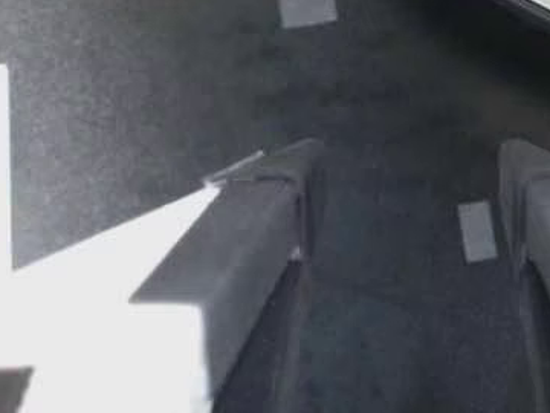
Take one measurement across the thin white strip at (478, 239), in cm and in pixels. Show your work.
True span: about 1.8 cm
Edge pixels: (473, 204), (482, 260)
Span in pixels = sqrt((482 - 473)^2 + (260 - 204)^2) = 57 px
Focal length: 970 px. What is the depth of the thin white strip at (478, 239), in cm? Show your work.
Distance from the camera = focal length * true span / span in pixels = 970 * 1.8 / 57 = 30.6 cm
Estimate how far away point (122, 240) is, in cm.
8.4
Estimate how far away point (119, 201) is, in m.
0.32
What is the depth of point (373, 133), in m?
0.33
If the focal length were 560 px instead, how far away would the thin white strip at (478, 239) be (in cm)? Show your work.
Distance from the camera = focal length * true span / span in pixels = 560 * 1.8 / 57 = 17.7 cm
